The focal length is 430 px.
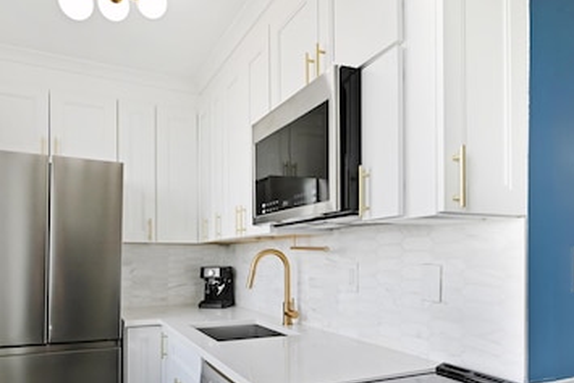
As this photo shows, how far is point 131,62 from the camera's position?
2.85m

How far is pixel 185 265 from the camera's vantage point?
10.4 ft

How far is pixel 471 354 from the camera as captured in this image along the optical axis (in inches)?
51.0

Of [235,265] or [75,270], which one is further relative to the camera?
[235,265]

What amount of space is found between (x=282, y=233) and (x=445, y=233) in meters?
0.91

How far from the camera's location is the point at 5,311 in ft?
6.40

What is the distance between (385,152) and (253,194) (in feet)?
3.15

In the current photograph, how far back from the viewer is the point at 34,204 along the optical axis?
2.09m

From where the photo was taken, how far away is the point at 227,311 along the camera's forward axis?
9.06ft

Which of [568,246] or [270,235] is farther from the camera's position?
[270,235]

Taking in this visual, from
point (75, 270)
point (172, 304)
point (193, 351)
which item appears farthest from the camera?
point (172, 304)

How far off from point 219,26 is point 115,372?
195cm

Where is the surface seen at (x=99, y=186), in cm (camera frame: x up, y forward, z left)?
(1, 225, 99)

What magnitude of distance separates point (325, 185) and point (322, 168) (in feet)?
0.19

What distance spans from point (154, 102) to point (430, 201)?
236cm

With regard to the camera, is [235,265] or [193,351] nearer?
[193,351]

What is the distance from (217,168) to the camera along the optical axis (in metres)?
2.72

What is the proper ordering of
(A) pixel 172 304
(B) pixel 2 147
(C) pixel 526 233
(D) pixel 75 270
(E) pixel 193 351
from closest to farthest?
(C) pixel 526 233, (E) pixel 193 351, (D) pixel 75 270, (B) pixel 2 147, (A) pixel 172 304

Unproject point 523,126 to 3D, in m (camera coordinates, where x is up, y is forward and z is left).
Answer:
(0.16, 1.25, -0.63)

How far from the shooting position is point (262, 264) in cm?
268

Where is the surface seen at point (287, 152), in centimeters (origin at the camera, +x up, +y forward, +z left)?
(14, 170, 1)

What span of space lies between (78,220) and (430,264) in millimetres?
1708

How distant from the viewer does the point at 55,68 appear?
2734mm
